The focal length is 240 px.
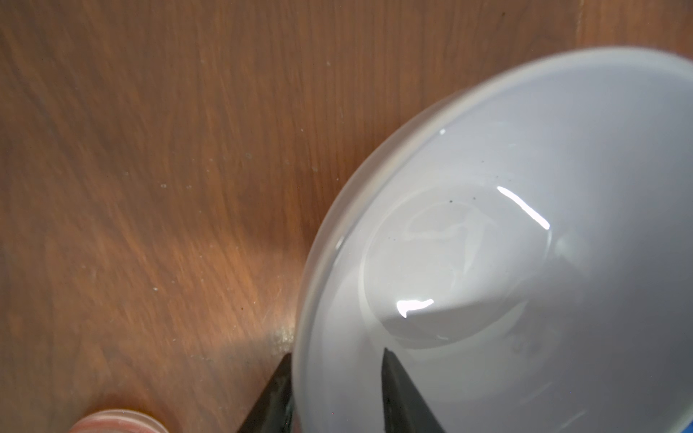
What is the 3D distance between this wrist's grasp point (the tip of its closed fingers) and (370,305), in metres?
0.032

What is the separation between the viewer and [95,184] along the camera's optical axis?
10.9 centimetres

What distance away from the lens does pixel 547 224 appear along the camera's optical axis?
0.350ft

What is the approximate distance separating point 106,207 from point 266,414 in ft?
0.372

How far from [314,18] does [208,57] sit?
0.153ft

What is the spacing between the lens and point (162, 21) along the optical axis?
97 millimetres

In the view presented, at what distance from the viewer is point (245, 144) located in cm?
11.2

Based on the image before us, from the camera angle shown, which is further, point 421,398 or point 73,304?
point 73,304

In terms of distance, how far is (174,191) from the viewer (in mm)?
113

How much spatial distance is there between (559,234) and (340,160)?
0.338 ft

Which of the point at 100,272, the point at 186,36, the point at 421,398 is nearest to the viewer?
the point at 421,398

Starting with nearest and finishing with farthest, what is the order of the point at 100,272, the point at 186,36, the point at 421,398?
1. the point at 421,398
2. the point at 186,36
3. the point at 100,272

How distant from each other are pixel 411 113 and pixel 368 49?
0.106 feet

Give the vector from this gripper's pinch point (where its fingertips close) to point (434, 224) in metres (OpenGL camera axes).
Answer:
(0.044, 0.051, -0.018)

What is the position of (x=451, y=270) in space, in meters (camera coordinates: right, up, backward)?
(0.055, -0.021, -0.120)

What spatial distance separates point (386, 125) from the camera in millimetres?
116

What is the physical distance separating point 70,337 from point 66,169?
8.2 cm

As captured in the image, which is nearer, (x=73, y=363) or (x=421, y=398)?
(x=421, y=398)

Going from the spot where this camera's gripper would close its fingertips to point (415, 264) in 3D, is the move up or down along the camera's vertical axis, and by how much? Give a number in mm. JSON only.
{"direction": "up", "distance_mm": 33}

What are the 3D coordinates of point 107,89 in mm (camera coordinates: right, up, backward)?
(-96, 53, -100)

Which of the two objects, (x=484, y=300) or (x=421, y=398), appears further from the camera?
(x=484, y=300)

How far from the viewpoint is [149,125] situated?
10.5 cm

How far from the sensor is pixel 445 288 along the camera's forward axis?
12.3 cm

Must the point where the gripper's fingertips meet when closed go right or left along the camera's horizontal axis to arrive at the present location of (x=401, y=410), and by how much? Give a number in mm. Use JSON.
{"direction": "right", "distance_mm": 18}

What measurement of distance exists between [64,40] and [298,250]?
0.121 m

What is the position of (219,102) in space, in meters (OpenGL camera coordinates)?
(-0.053, 0.050, -0.106)

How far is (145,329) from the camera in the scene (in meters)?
0.129
